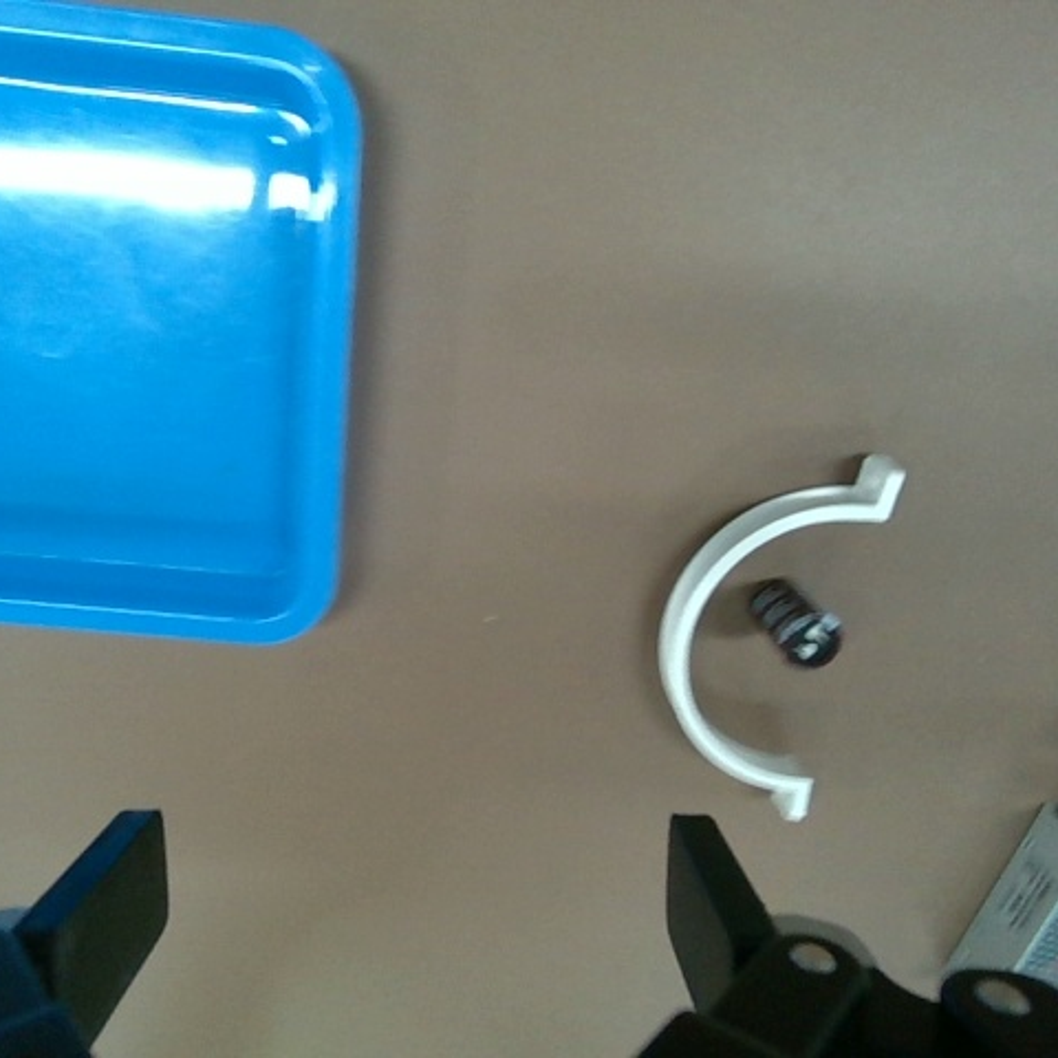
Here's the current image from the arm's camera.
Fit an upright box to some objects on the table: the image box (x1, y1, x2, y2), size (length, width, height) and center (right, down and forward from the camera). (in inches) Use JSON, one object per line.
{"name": "small black cylindrical part", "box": [749, 580, 842, 668], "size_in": [1.1, 1.1, 2.0], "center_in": [5.0, 1.7, 16.8]}
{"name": "white curved plastic part", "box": [659, 454, 906, 822], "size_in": [7.7, 3.8, 1.1], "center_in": [4.4, 2.2, 17.4]}

